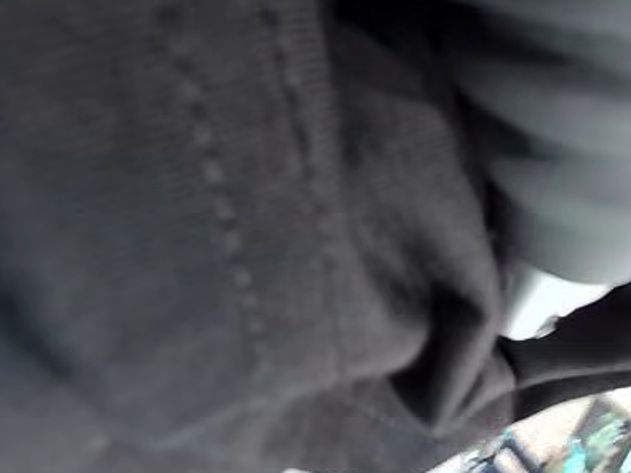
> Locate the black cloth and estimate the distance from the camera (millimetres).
<134, 155>, 57mm
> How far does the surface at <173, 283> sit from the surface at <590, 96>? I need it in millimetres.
59
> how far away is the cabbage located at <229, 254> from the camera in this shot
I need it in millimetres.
not in view
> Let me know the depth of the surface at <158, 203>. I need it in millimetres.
59
